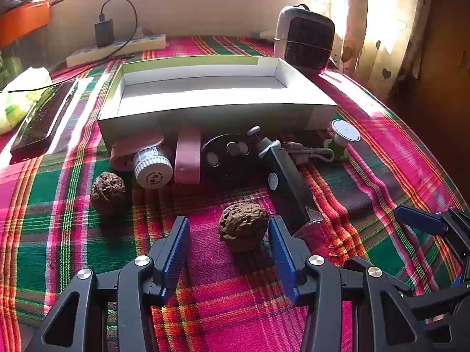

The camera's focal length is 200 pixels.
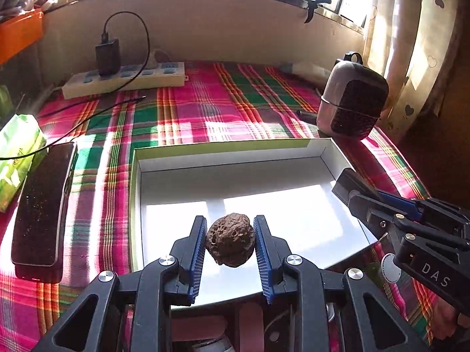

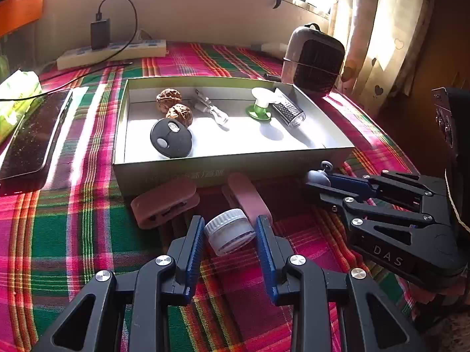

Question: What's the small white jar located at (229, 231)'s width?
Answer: It's about 26 millimetres across.

